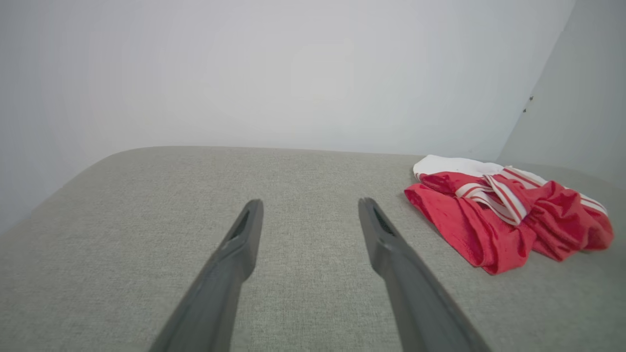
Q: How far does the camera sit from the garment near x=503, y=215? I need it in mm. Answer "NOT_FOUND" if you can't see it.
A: 288
